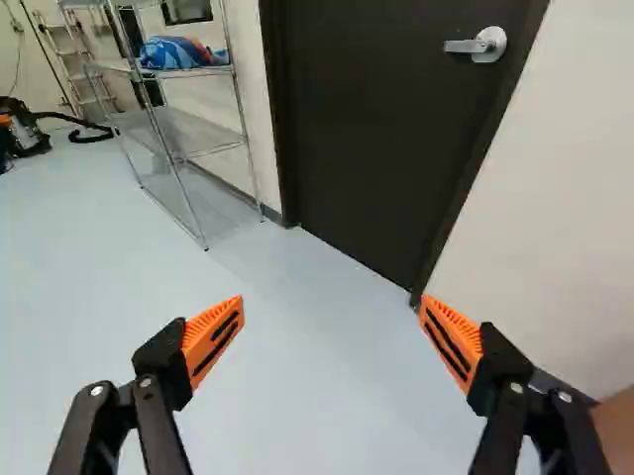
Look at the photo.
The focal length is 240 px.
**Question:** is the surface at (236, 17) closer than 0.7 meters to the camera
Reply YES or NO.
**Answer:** NO.

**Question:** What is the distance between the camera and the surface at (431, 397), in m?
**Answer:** 0.816 meters.

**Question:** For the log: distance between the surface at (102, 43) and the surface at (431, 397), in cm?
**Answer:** 505.9 centimeters.

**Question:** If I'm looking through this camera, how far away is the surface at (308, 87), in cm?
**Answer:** 102.5 centimeters.

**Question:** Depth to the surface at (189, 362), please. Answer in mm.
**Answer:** 121 millimeters.

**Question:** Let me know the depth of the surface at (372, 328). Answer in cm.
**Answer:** 101.9 centimeters.

